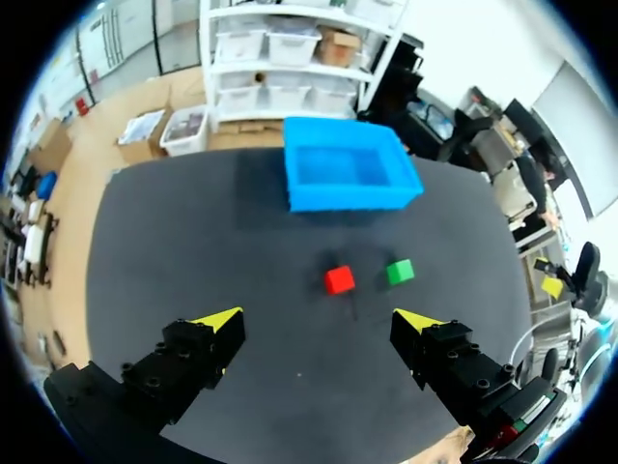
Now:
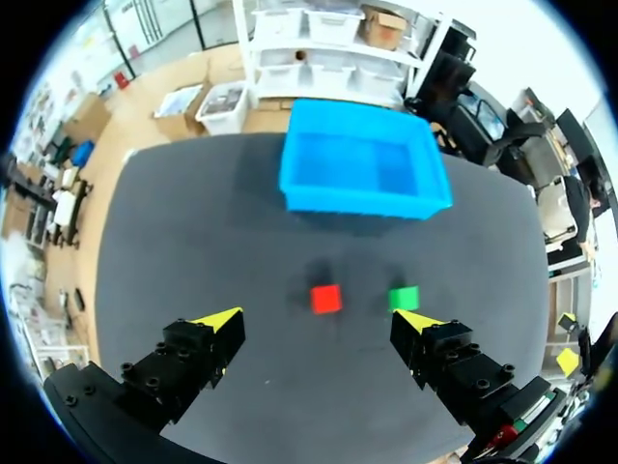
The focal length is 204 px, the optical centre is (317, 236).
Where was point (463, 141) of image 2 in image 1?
[415, 144]
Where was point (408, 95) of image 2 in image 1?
[360, 108]
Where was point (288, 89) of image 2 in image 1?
[247, 111]
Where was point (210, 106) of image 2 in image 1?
[172, 132]
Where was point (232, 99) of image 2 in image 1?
[193, 123]
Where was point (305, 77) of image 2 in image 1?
[263, 99]
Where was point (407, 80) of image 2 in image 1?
[359, 95]
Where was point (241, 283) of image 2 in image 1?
[257, 283]
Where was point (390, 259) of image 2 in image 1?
[382, 243]
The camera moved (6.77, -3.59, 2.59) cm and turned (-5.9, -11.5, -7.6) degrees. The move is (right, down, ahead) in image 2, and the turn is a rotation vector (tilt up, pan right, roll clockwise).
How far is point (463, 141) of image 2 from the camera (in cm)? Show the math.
Same point in image 1: (415, 144)
Lens distortion: too large to triangulate
Estimated depth ≈ 78.9 cm
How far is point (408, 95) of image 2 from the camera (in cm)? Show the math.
Same point in image 1: (360, 108)
Lens distortion: too large to triangulate
Estimated depth ≈ 109.2 cm
